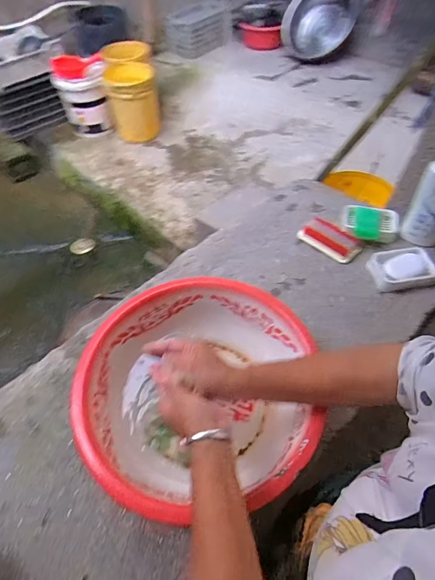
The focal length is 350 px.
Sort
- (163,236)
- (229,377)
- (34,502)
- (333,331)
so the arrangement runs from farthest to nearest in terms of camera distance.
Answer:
(163,236) > (333,331) > (34,502) > (229,377)

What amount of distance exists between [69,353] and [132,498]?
328mm

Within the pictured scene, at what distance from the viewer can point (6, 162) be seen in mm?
2280

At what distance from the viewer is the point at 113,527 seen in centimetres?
49.6

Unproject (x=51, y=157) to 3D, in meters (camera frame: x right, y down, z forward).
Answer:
(-1.055, -0.847, 2.245)

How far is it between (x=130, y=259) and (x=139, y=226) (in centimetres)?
18.7

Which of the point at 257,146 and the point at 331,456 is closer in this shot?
the point at 331,456

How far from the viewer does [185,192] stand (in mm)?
1962

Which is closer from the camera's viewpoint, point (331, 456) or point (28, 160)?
point (331, 456)

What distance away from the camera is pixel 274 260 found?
2.608ft

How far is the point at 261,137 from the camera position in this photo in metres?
2.24

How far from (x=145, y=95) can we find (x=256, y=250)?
1.68 m

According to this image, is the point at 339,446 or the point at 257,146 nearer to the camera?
the point at 339,446

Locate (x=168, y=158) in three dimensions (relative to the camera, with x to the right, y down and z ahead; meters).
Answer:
(-0.305, -0.814, 2.175)

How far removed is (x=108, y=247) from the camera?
196.4 cm

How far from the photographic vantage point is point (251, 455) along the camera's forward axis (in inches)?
21.02

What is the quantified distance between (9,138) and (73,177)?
477 millimetres

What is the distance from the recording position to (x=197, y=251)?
815 mm

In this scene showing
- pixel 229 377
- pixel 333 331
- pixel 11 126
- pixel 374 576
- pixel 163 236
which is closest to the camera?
pixel 374 576

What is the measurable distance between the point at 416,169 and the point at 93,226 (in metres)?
1.80

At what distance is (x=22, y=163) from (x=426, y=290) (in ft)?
7.95

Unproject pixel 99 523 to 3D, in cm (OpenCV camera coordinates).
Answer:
(-16.8, 33.3, 50.0)

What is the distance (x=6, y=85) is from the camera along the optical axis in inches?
78.74
